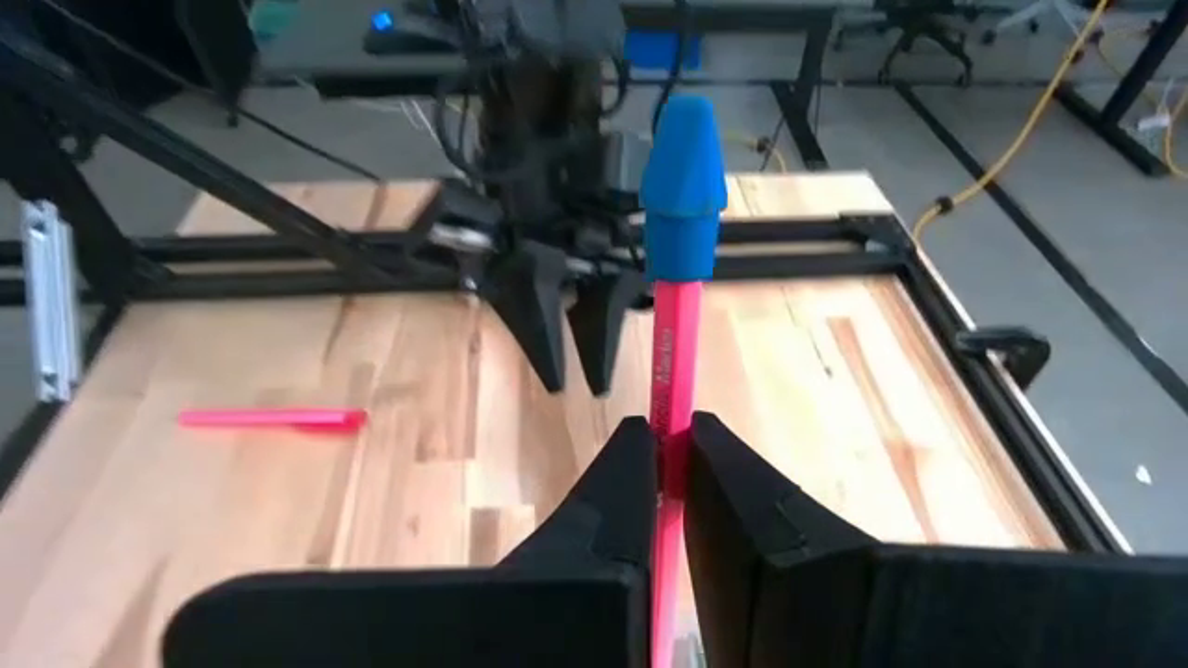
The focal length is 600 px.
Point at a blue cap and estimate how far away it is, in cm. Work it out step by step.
Pixel: (682, 193)
Edges: (684, 97), (684, 281)
Span in the image = 281 - 97 = 184 px
Real span ≈ 2.7 cm
Distance = focal length * real span / span in the image = 600 * 2.7 / 184 = 8.8 cm
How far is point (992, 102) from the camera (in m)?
2.732
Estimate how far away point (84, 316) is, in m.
0.517
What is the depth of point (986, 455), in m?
0.455
